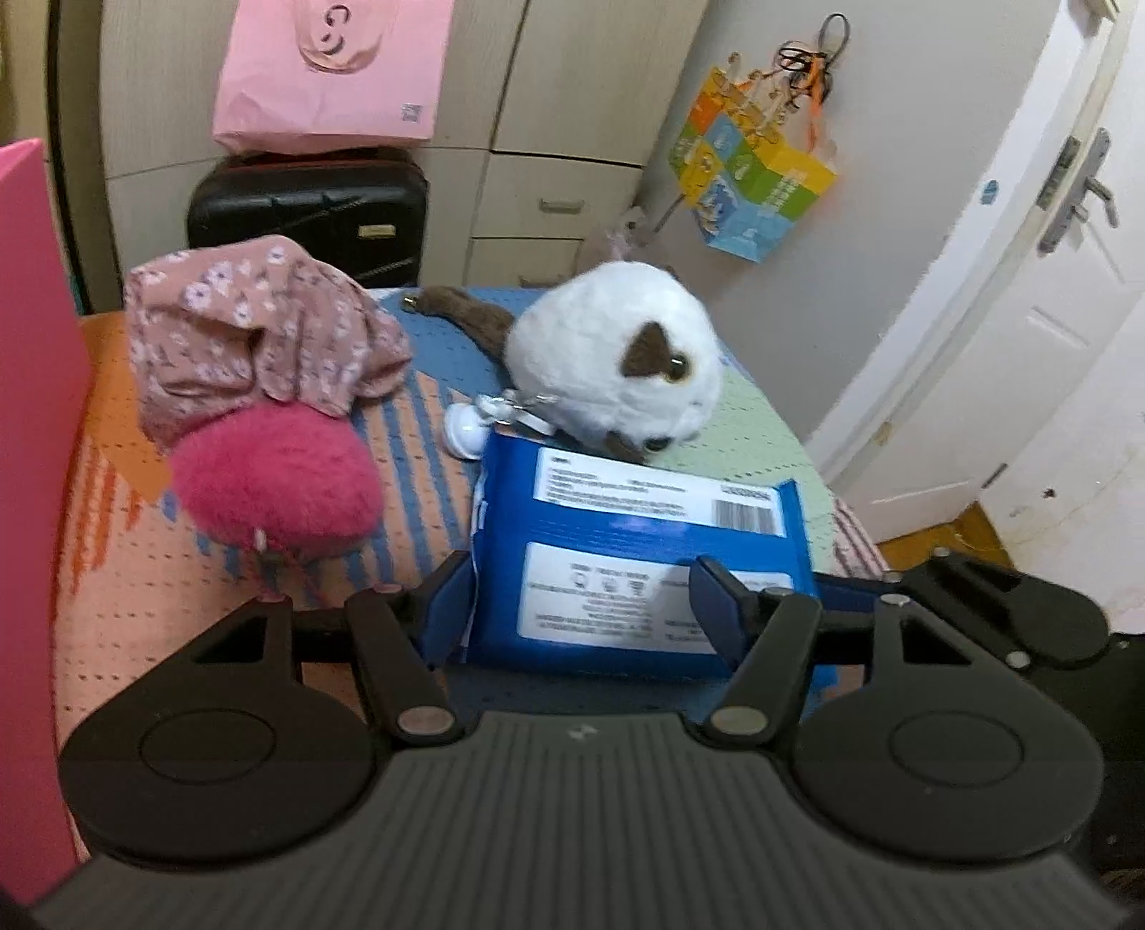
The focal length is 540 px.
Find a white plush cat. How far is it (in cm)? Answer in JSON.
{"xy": [615, 351], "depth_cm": 17.1}
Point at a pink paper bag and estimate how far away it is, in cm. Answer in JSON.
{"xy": [330, 72], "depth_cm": 52.9}
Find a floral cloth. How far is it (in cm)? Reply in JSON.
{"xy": [258, 322], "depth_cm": 11.4}
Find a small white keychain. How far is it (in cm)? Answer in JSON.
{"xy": [466, 428], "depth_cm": 18.6}
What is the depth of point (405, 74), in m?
0.57
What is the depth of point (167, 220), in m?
0.64
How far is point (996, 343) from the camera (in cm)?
63.6
